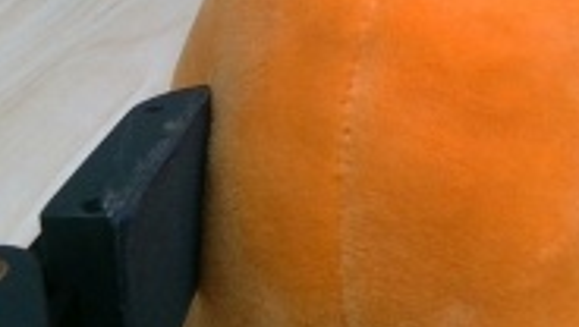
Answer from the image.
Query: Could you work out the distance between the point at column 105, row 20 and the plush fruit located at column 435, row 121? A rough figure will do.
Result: 18 centimeters
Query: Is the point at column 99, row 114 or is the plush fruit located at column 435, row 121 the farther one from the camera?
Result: The point at column 99, row 114
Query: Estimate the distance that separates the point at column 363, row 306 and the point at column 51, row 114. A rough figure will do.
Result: 16 centimeters
